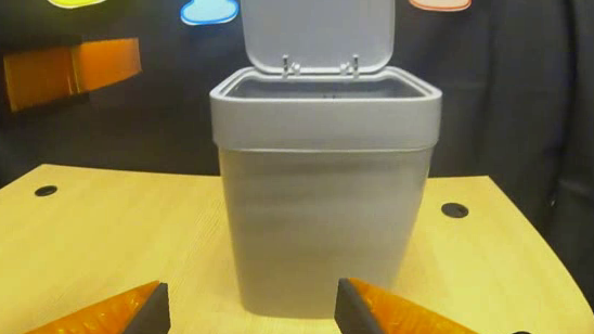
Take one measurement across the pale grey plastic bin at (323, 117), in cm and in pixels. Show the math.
True size ≈ 18.4 cm
Edge pixels: (212, 126), (438, 126)
Size in the image = 438 - 212 = 226 px
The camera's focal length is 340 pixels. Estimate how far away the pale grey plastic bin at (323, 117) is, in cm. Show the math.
Distance from the camera = focal length × true size / size in the image = 340 × 18.4 / 226 = 27.7 cm
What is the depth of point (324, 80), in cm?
41.6
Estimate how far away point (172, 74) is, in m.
0.685
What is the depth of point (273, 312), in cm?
33.4
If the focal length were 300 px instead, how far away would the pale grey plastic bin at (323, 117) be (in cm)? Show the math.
Distance from the camera = focal length × true size / size in the image = 300 × 18.4 / 226 = 24.4 cm
